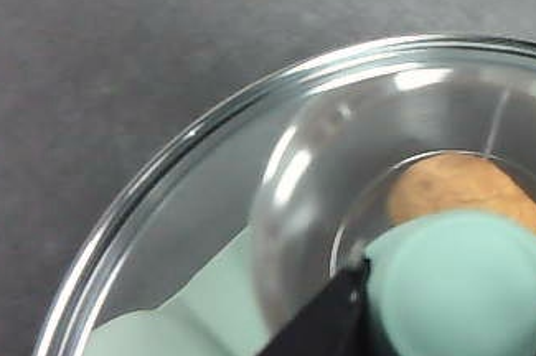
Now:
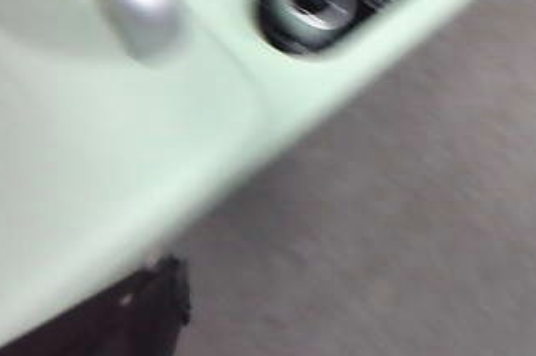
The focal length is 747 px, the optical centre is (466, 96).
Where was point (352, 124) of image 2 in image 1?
out of view
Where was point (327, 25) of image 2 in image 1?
out of view
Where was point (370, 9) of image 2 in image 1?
out of view
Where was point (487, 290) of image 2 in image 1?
out of view
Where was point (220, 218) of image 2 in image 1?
out of view
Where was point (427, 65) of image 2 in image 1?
out of view
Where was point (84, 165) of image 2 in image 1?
out of view
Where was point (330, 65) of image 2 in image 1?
out of view
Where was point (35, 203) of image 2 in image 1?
out of view
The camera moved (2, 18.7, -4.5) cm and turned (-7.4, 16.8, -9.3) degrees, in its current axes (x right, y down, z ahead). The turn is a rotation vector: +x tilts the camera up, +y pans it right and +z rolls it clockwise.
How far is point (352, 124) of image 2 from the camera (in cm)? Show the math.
Same point in image 1: out of view, so can't triangulate
Depth ≈ 41.2 cm
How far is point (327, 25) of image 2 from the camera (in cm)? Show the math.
Same point in image 1: out of view, so can't triangulate
Depth ≈ 34.6 cm
